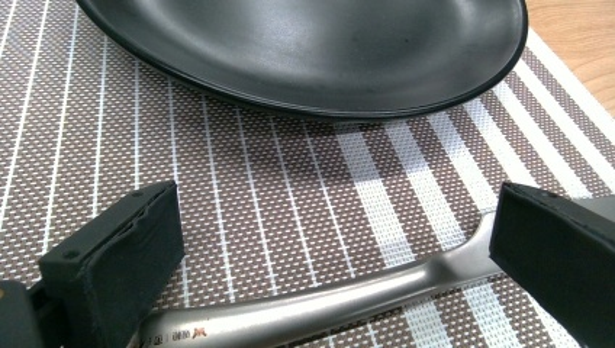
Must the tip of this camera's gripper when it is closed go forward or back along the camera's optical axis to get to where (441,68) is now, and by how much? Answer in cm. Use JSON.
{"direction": "forward", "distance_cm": 2.7}

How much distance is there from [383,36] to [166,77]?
0.342 ft

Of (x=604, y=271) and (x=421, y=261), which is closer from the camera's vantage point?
(x=604, y=271)

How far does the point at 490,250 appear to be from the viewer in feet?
0.290

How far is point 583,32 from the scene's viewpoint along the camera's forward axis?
0.203m

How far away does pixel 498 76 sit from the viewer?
122mm

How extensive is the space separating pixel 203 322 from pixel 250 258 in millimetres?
23

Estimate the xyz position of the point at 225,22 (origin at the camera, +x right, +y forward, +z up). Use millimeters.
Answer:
(-38, 146, 71)

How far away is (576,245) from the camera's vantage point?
6.3cm

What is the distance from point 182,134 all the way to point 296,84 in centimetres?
4.9

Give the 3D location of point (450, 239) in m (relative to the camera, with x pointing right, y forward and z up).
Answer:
(0.052, 0.113, -0.024)

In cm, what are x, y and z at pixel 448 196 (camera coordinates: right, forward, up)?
(5.6, 12.3, -0.9)

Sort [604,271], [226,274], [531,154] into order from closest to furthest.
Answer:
[604,271] → [226,274] → [531,154]

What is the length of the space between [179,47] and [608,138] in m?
0.204

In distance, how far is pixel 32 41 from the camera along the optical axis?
13.3cm

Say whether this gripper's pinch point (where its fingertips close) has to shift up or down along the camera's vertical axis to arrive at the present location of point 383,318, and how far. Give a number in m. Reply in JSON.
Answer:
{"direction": "down", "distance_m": 0.037}

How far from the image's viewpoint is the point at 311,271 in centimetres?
10.1

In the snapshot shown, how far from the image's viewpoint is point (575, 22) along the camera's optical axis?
0.208 metres

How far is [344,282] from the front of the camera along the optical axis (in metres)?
0.099

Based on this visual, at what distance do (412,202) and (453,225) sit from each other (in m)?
0.017

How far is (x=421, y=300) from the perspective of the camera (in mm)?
101

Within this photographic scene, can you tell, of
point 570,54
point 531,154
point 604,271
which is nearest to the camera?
point 604,271

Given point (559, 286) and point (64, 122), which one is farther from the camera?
point (64, 122)

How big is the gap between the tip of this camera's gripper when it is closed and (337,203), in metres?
0.004

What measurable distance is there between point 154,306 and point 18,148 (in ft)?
0.246

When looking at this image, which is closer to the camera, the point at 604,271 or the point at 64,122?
the point at 604,271

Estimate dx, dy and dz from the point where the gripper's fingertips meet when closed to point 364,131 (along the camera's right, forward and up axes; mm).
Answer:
(15, 20, 25)
